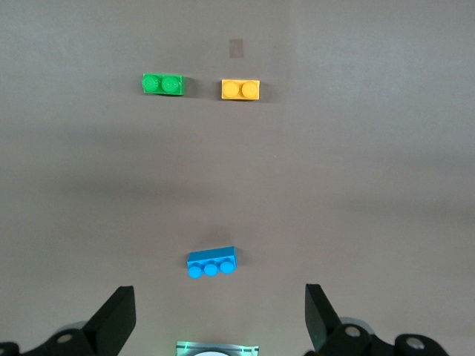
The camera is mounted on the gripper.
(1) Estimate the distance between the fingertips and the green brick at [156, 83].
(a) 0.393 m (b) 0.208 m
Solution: (a) 0.393 m
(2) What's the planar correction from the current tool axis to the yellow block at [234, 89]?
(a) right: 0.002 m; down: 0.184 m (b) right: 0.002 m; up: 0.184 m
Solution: (b) right: 0.002 m; up: 0.184 m
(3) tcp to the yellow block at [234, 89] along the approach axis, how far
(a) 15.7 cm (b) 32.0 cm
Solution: (b) 32.0 cm
